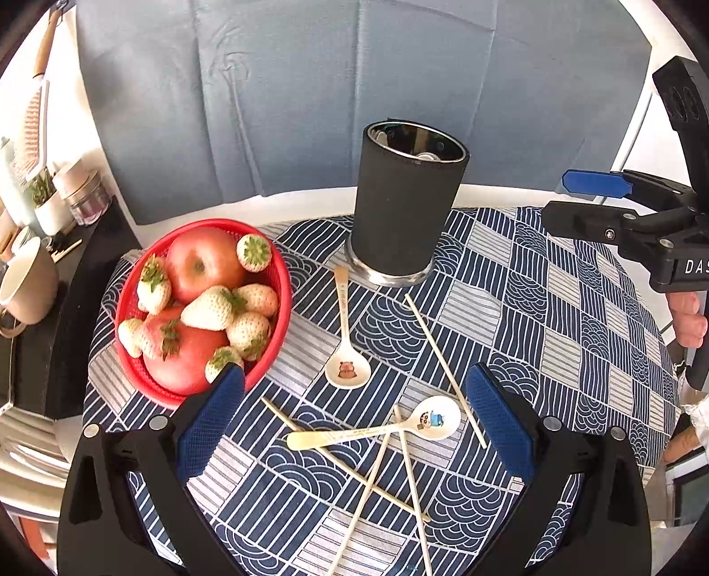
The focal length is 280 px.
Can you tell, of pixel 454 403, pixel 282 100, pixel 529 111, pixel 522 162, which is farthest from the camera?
pixel 522 162

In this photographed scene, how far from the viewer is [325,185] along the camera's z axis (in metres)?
0.425

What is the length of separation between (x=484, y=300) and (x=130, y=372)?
1.292ft

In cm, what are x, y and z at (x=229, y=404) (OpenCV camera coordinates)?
(-4.8, 4.5, 9.1)

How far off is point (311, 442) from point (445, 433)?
0.400 ft

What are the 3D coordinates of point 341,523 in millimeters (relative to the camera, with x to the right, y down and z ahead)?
(-11, 199, 169)

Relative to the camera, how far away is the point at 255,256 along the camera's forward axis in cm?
21.4

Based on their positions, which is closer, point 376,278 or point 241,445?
point 241,445

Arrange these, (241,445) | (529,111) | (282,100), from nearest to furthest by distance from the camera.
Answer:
1. (241,445)
2. (282,100)
3. (529,111)

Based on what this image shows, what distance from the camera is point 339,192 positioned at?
1.422 ft

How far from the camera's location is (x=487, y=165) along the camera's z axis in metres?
0.450

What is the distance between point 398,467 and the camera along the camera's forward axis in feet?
0.673

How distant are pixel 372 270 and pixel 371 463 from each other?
0.214 meters

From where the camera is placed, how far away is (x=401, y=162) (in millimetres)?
212

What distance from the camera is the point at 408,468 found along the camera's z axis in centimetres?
20.1

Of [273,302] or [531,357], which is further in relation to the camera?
[531,357]

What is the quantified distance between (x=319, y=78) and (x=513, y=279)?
0.386m

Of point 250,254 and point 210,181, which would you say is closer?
point 250,254

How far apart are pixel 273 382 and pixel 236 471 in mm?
96

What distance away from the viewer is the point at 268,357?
0.624 ft

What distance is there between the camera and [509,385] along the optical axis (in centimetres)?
25.9

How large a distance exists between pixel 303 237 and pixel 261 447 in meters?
0.261

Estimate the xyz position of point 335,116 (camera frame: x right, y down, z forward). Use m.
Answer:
(-0.026, -0.238, 0.329)
